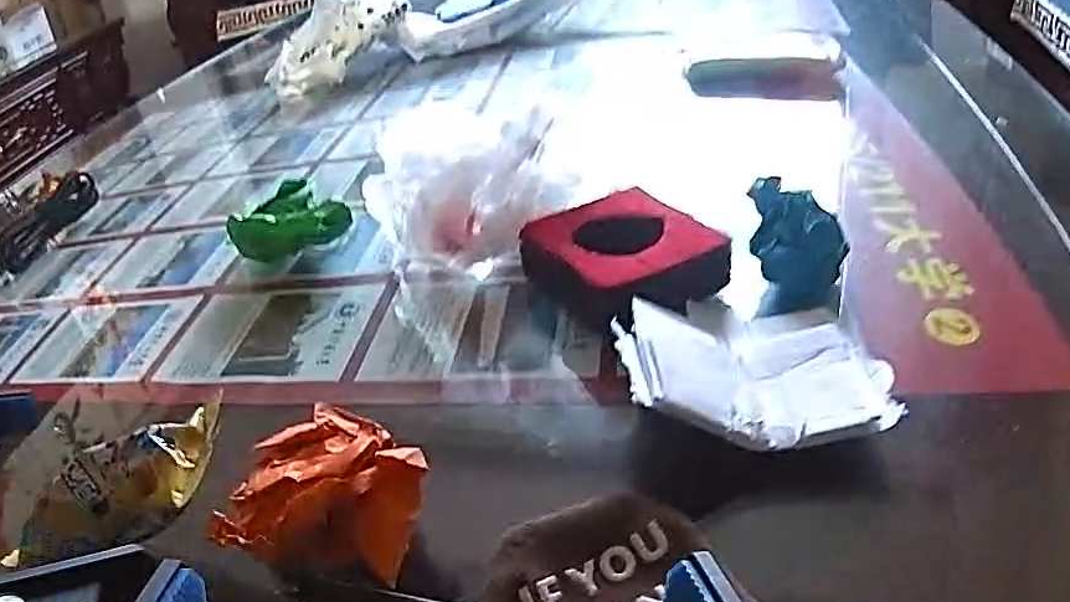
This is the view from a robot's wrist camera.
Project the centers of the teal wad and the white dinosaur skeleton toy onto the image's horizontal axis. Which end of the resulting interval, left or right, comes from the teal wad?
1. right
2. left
1
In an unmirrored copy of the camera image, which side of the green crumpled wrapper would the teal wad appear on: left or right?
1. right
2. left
1
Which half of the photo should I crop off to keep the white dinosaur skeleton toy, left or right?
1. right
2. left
1
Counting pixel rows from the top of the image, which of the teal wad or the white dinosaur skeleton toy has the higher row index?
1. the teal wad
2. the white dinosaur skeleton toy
1
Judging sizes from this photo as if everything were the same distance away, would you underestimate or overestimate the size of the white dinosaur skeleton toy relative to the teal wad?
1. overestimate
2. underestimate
2
